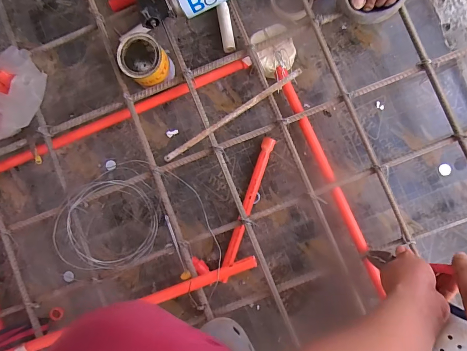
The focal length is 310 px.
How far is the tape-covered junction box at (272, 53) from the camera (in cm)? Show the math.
Opposite edges: (270, 25), (289, 70)
Actual span ≈ 10.0 cm
Apparent span = √((289 - 270)² + (70 - 25)²) = 49 px
Depth = focal length × actual span / apparent span = 310 × 10.0 / 49 = 63.3 cm
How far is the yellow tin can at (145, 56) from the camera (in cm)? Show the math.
Opposite edges: (123, 38), (162, 82)
Actual span ≈ 11.9 cm
Apparent span = √((162 - 123)² + (82 - 38)²) = 59 px
Depth = focal length × actual span / apparent span = 310 × 11.9 / 59 = 62.5 cm
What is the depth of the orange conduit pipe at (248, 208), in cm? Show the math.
Opposite edges: (270, 137), (227, 266)
Actual span ≈ 28.1 cm
Apparent span = √((270 - 227)² + (266 - 137)²) = 136 px
Depth = focal length × actual span / apparent span = 310 × 28.1 / 136 = 64.1 cm
